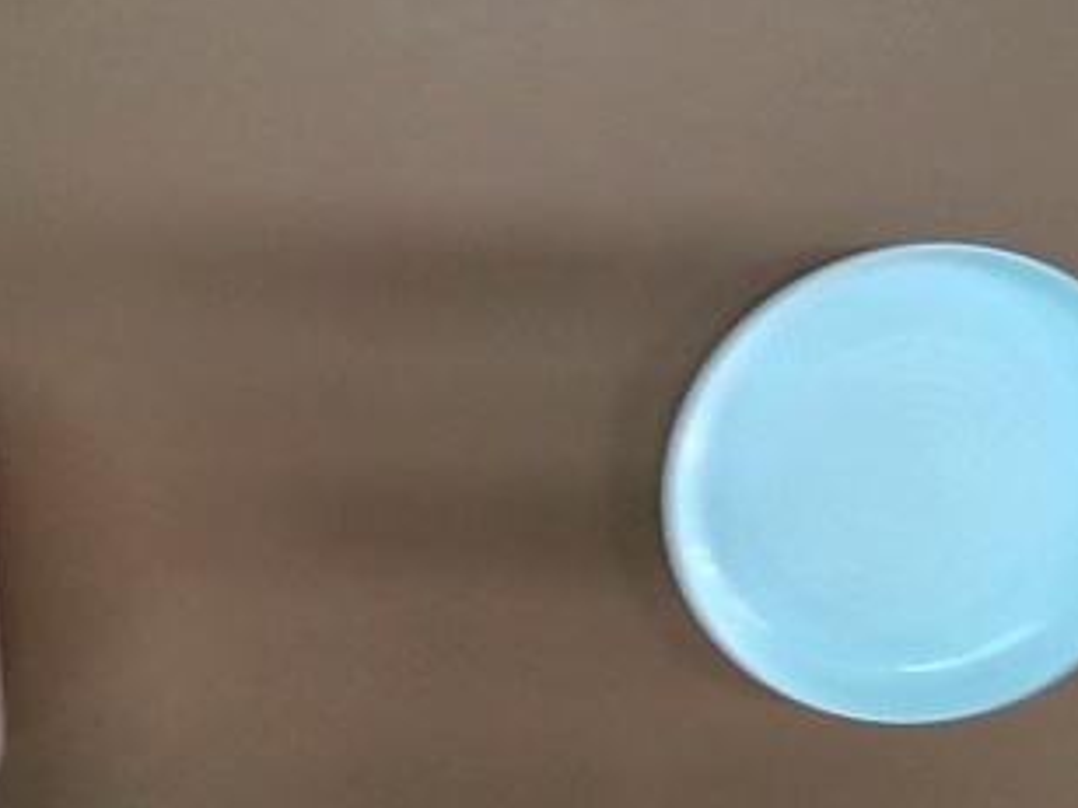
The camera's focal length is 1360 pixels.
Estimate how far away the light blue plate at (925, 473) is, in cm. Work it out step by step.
Real size ≈ 18.3 cm
Edge pixels: (922, 246), (922, 722)
Size in pixels = 722 - 246 = 476 px
Depth = focal length · real size / size in pixels = 1360 · 18.3 / 476 = 52.3 cm
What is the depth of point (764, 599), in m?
0.521
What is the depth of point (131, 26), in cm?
47.6
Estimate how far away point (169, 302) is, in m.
0.502
